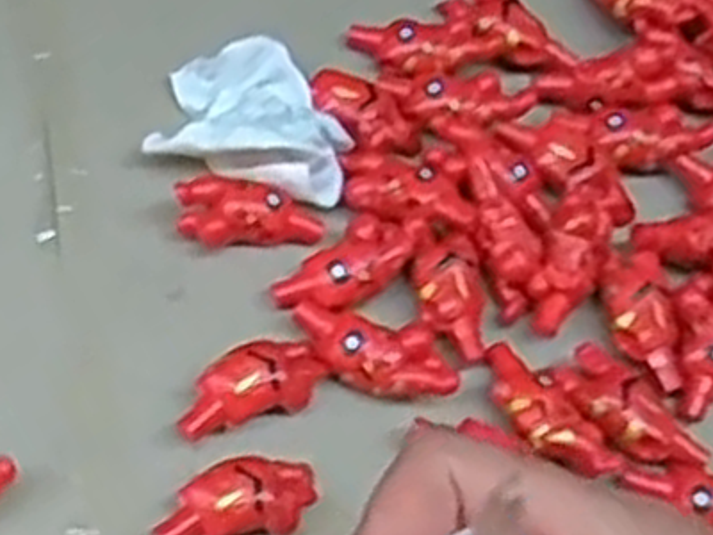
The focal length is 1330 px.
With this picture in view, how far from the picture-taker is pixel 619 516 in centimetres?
26.4

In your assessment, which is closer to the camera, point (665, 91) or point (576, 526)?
point (576, 526)

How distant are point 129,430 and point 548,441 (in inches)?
4.00

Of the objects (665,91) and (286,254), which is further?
(665,91)

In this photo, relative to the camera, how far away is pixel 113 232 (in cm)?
35.8

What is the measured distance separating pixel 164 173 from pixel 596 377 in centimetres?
12.3

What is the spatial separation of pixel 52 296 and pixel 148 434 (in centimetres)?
4.5

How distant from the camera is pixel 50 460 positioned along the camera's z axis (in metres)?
0.33

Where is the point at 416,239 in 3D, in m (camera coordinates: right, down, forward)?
(0.015, -0.008, 0.366)

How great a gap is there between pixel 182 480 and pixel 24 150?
10.4 centimetres

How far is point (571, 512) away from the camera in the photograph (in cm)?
26.3

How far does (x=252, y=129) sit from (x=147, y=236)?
0.04m

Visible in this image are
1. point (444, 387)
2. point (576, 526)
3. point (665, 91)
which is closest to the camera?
point (576, 526)

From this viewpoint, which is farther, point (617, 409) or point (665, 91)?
point (665, 91)

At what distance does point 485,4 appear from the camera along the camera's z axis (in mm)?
414

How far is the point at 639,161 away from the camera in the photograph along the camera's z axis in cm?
39.6

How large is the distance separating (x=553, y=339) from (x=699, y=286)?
4.2 centimetres

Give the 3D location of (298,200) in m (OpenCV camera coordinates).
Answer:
(-0.016, -0.018, 0.366)

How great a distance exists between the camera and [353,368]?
0.35 m

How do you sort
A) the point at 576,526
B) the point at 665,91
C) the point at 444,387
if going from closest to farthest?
the point at 576,526, the point at 444,387, the point at 665,91

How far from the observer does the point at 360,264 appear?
0.36 meters

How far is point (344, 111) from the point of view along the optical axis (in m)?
0.38

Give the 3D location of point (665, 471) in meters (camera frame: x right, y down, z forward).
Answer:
(0.073, 0.049, 0.353)
